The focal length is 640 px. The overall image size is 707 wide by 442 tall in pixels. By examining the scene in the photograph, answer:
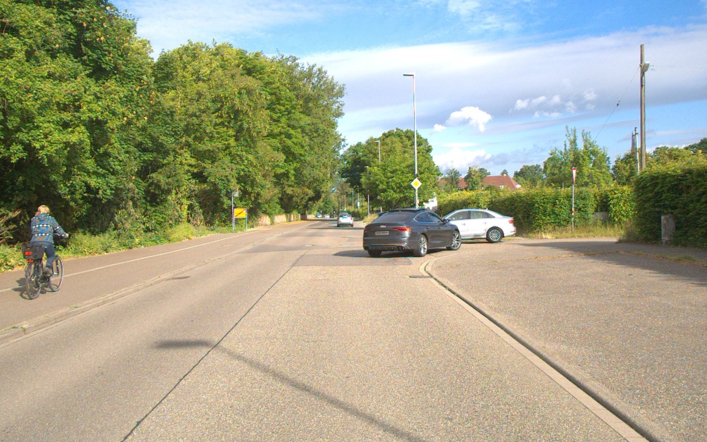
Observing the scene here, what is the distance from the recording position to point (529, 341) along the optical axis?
7432 mm

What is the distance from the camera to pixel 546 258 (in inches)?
653

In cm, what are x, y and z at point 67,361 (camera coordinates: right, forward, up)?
(-324, 722, -151)

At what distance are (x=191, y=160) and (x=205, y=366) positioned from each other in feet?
140

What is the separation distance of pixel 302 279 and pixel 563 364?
28.1 feet

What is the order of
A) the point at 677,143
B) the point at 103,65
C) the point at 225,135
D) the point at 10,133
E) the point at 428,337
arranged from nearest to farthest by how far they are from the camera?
the point at 428,337 < the point at 10,133 < the point at 103,65 < the point at 225,135 < the point at 677,143

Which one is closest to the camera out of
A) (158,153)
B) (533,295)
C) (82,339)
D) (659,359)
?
(659,359)

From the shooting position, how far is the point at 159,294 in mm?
13392

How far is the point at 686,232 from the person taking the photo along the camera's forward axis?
1707cm

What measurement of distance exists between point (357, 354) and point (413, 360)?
0.67 m

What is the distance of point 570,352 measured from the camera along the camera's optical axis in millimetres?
6835

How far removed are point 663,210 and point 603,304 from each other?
10.2 meters

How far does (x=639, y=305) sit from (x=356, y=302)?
4.36 metres

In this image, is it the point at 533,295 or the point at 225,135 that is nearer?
the point at 533,295

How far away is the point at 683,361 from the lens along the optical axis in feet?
20.2

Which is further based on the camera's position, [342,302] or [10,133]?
[10,133]

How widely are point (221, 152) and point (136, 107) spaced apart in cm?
2189

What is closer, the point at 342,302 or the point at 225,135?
the point at 342,302

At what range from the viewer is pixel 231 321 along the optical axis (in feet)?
30.2

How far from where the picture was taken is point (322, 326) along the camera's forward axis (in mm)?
8450

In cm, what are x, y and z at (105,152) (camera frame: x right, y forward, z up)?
(-818, 2094, 215)

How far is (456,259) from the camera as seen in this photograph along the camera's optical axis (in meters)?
17.8

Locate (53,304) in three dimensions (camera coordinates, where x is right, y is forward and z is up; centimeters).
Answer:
(-550, 1167, -146)
